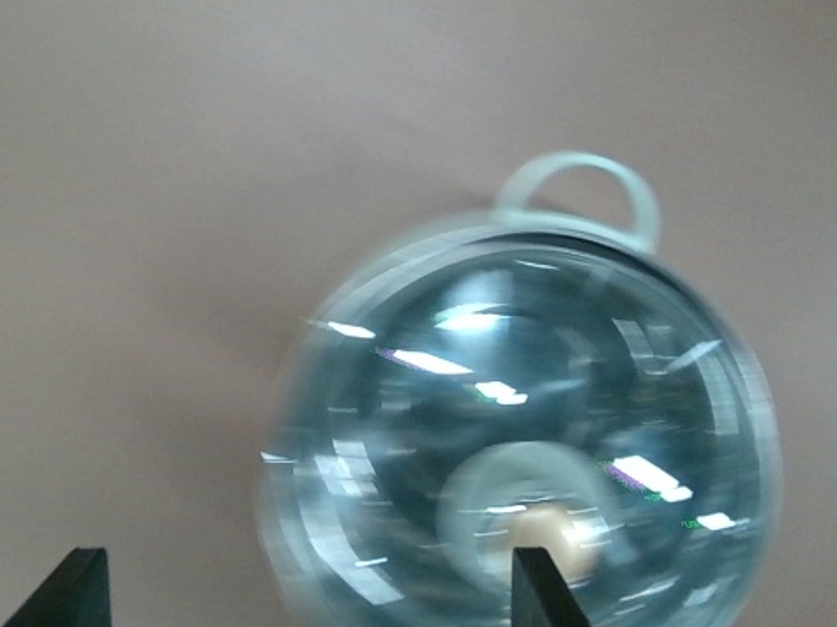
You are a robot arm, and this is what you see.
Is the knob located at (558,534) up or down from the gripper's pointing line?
down

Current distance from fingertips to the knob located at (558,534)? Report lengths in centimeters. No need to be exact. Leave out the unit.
16

